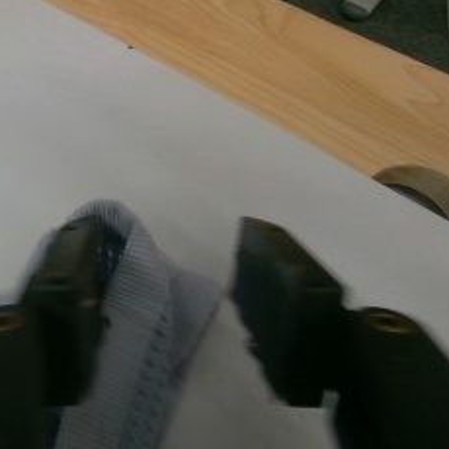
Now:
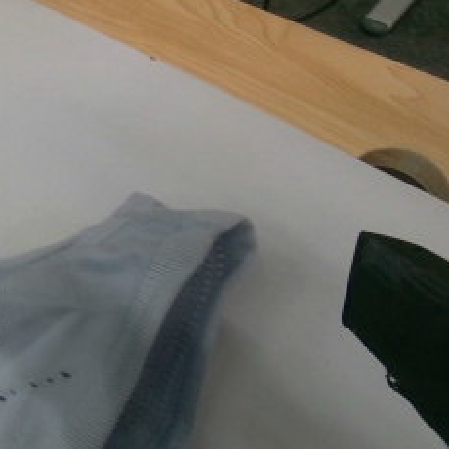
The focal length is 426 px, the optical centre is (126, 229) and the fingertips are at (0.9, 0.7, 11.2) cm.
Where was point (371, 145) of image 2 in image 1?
[388, 161]
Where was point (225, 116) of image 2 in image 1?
[219, 122]
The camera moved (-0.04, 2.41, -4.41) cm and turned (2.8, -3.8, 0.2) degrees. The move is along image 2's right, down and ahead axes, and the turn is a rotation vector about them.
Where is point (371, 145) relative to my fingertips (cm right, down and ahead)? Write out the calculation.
In image 1: (388, 161)
Lens distortion: small
Without the rotation = (388, 161) rotated by (-2.8, 3.8, -0.2) degrees = (426, 179)
Parallax in x = 426 - 371 = 55 px
Pixels from centre = 426 - 126 = 300 px
Depth = (focal length * move right - pixels from centre * move ahead) / parallax = (426 * (-0.04) - 300 * (-4.41)) / 55 = (-17.04 - (-1323)) / 55 = 1305.96 / 55 = 23.7 cm
Right of the camera = (x - centre x) * depth / focal length = (371 - 126) * 23.7 / 426 = 13.6 cm
Down from the camera = (y - centre y) * depth / focal length = (145 - 229) * 23.7 / 426 = -4.7 cm
From the fingertips = (right, down, depth) - fingertips = (13.6, -4.7, 23.7) - (0.9, 0.7, 11.2) = (12.7, -5.4, 12.5) cm
Between the fingers? no
